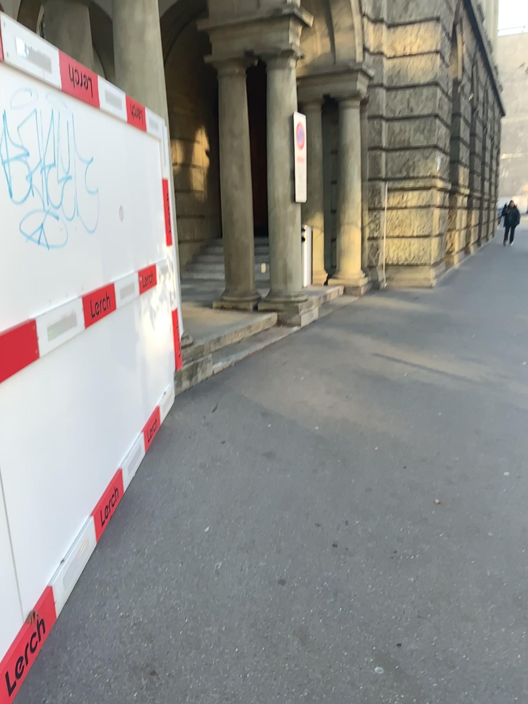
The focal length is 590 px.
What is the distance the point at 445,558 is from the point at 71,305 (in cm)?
196

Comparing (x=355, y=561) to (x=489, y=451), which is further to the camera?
(x=489, y=451)

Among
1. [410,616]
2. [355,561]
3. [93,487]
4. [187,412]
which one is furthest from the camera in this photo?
[187,412]

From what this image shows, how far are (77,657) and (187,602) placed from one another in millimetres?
446

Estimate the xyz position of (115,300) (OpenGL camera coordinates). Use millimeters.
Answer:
(-807, 244, -3211)

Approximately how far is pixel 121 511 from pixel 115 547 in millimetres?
334

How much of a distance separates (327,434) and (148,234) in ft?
6.07

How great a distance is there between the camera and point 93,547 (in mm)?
2688

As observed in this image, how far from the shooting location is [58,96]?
93.0 inches

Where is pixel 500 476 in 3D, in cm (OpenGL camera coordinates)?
(135, -75, -333)

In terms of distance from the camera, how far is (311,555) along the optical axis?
103 inches

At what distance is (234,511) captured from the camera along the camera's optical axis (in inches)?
118

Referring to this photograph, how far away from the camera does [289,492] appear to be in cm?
320

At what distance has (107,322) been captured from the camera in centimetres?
304

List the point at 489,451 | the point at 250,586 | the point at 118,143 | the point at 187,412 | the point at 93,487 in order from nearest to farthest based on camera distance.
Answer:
the point at 250,586 < the point at 93,487 < the point at 118,143 < the point at 489,451 < the point at 187,412

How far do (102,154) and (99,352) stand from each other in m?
0.99

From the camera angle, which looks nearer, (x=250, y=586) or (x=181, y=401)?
(x=250, y=586)

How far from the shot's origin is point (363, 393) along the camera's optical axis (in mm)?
4770

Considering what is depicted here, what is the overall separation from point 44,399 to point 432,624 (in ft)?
5.48

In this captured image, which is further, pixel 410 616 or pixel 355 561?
pixel 355 561

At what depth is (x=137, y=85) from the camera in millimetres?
4504

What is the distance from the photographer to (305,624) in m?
2.18

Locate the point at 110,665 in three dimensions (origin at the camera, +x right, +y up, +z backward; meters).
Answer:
(-0.52, -1.10, -2.01)
